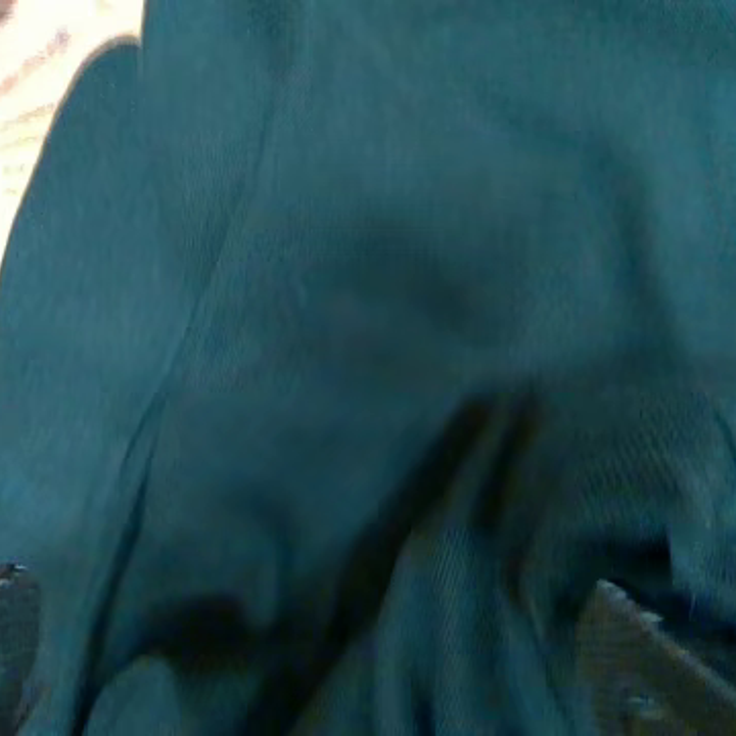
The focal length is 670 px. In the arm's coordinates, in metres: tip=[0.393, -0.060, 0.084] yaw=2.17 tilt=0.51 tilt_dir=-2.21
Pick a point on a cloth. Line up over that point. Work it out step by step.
Cloth: pixel (473, 334)
Going straight down, the gripper lands at: (367, 502)
Error right in the image ≈ 0.027 m
Error up in the image ≈ 0.045 m
Image right, in the arm's axes = (cos(yaw), sin(yaw)) = (cos(2.17), sin(2.17)) = (-0.564, 0.826)
Image up, in the arm's axes = (-sin(yaw), cos(yaw)) = (-0.826, -0.564)
Move = error right × image right + error up × image up = 0.027 × (-0.564, 0.826) + 0.045 × (-0.826, -0.564) = (-0.052, -0.003) m
New position = tip + move = (0.393, -0.060) + (-0.052, -0.003) = (0.341, -0.063) m
Length of the move = √((-0.052)² + (-0.003)²) = 0.052 m
Lined up already (within 0.02 m)? 0.052 ≥ 0.02, so no
